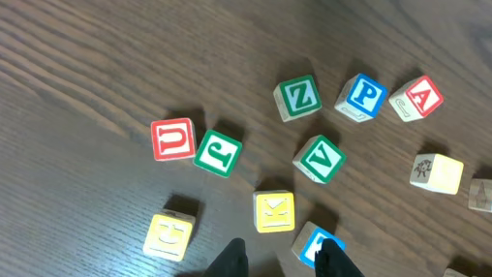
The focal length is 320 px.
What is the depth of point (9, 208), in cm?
24.7
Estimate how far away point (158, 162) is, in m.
0.268
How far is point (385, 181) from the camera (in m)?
0.302
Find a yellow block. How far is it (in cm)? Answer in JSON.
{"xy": [273, 203], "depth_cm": 25.2}
